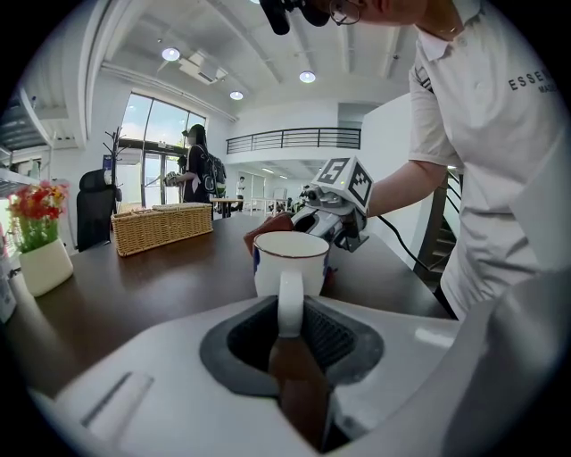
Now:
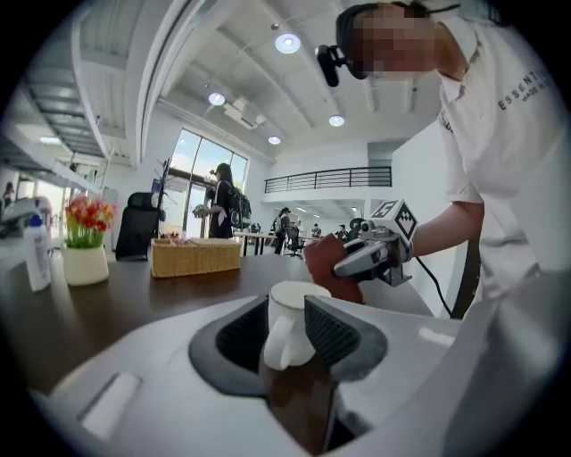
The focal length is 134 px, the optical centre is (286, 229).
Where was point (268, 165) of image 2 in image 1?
[230, 123]
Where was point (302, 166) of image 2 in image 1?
[268, 124]
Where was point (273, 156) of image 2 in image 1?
[235, 113]
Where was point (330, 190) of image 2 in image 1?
[297, 150]
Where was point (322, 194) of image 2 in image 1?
[289, 153]
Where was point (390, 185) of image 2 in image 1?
[358, 147]
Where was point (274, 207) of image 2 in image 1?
[237, 169]
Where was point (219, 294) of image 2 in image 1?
[197, 259]
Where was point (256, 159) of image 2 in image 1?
[216, 117]
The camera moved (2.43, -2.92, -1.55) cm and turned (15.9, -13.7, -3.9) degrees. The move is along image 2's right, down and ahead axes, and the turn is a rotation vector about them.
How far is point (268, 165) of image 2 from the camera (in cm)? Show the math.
Same point in image 1: (230, 123)
Lens distortion: too large to triangulate
Estimated depth: about 750.3 cm
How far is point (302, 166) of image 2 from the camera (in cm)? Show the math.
Same point in image 1: (268, 124)
Lens distortion: too large to triangulate
Estimated depth: about 628.2 cm
